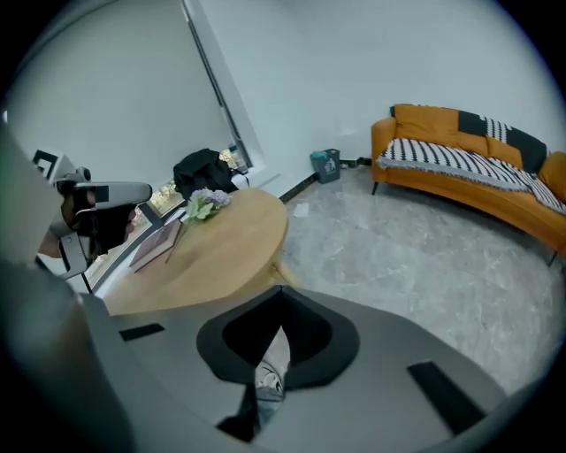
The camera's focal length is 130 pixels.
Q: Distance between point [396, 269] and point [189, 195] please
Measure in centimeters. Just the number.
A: 121.2
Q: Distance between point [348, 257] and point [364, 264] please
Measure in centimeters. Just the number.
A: 9.5
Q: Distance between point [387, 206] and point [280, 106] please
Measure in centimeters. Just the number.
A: 110.8
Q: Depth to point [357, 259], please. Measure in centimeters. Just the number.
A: 61.9
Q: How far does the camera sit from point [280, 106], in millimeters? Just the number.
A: 851
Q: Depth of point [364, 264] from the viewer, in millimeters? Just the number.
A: 585
